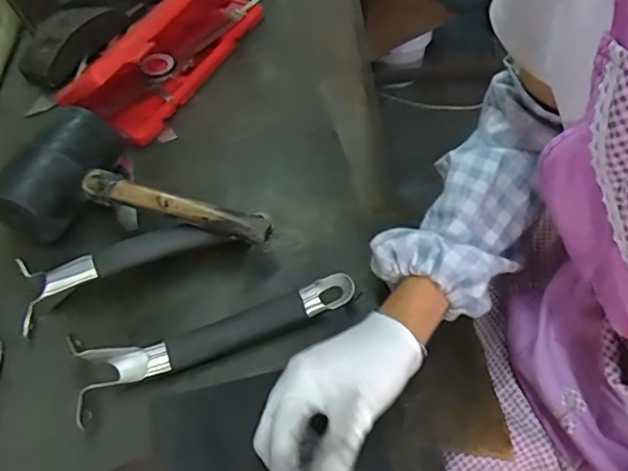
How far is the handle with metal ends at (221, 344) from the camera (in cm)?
42.9
